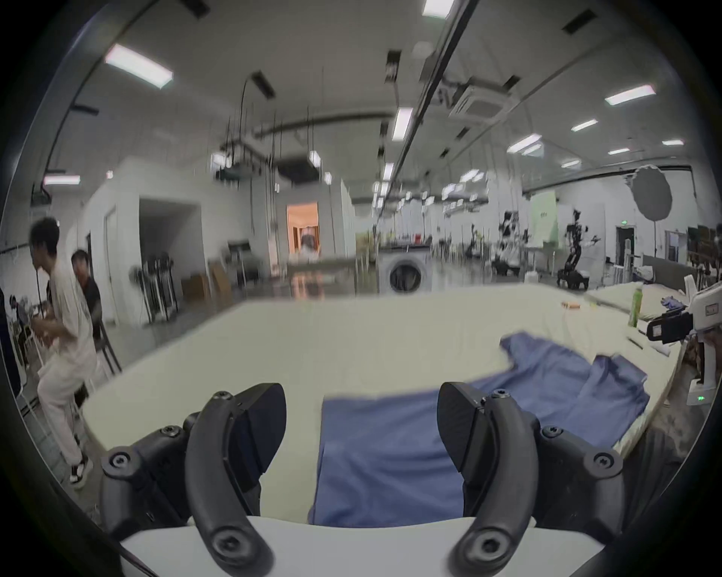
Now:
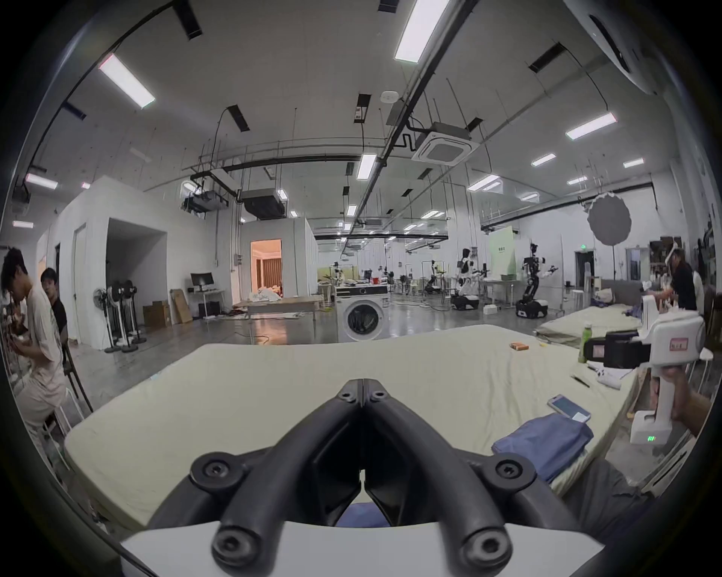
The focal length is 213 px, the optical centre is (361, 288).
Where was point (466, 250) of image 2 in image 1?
[508, 213]
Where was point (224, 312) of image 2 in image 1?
[263, 280]
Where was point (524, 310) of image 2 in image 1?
[566, 280]
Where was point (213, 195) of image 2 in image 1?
[245, 164]
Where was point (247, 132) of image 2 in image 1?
[274, 99]
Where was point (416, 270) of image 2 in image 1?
[455, 234]
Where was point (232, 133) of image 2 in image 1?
[258, 101]
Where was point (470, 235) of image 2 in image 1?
[511, 199]
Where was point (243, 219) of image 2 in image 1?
[277, 185]
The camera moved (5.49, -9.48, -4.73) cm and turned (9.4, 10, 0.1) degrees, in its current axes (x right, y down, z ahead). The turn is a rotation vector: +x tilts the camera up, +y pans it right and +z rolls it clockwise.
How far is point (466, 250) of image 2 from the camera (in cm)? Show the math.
Match in image 1: (508, 213)
Lens distortion: too large to triangulate
Estimated depth ~ 507.7 cm
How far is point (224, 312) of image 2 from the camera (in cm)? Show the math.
Match in image 1: (263, 280)
Lens distortion: too large to triangulate
Estimated depth ~ 566.5 cm
